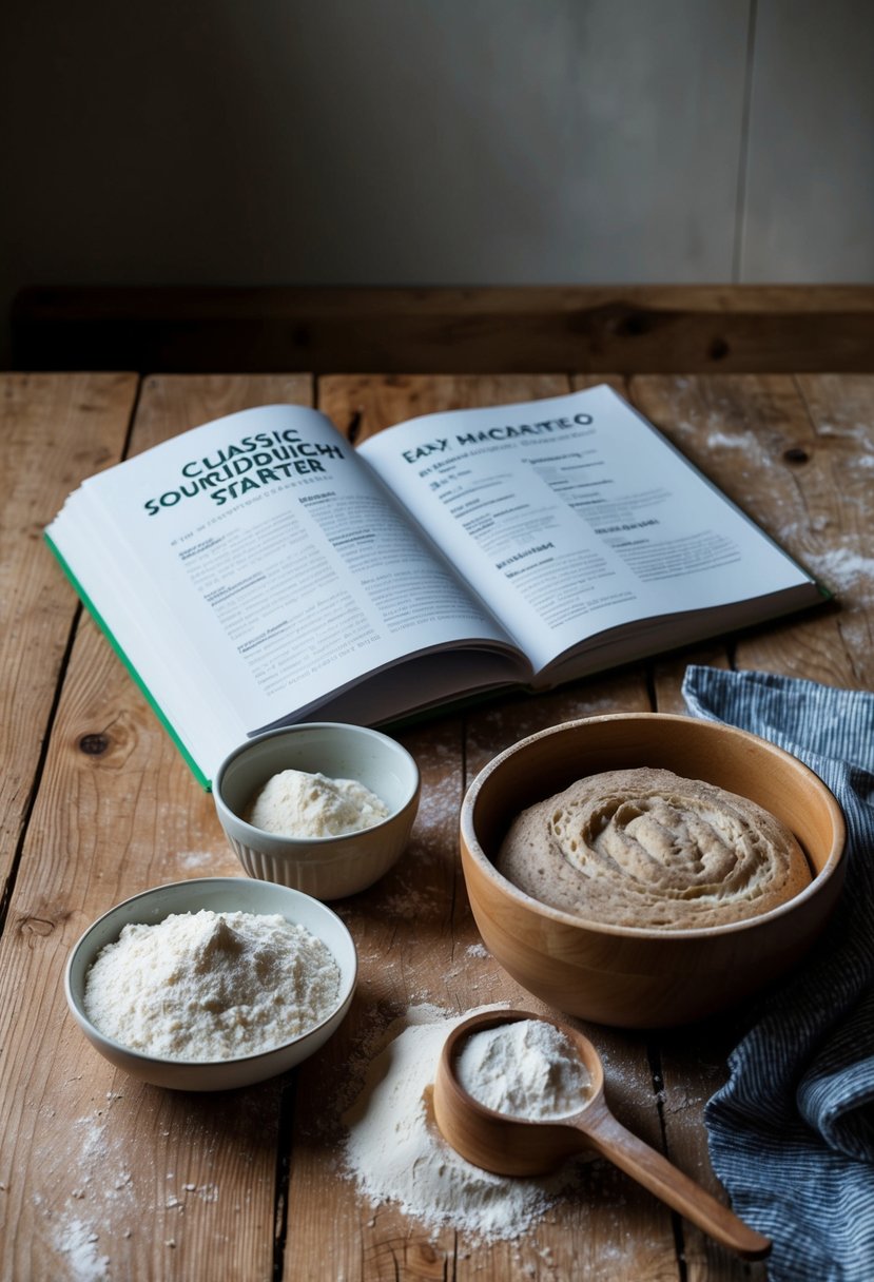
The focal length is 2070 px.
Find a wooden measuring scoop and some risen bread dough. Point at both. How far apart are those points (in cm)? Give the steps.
Wooden measuring scoop: at (571, 1139), depth ~ 95.2 cm
Risen bread dough: at (654, 852), depth ~ 103.0 cm
Offset across the image ~ 13.2 cm
Depth offset = 103.0 - 95.2 = 7.8 cm
Distance = sqrt(offset across the image**2 + depth offset**2) = sqrt(13.2**2 + 7.8**2) = 15.3 cm
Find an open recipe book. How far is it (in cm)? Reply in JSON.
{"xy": [405, 559], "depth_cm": 134.2}
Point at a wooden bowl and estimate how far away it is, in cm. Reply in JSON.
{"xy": [645, 951], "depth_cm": 96.8}
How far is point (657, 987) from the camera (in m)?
0.98
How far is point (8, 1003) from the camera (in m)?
1.08
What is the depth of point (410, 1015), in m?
1.06
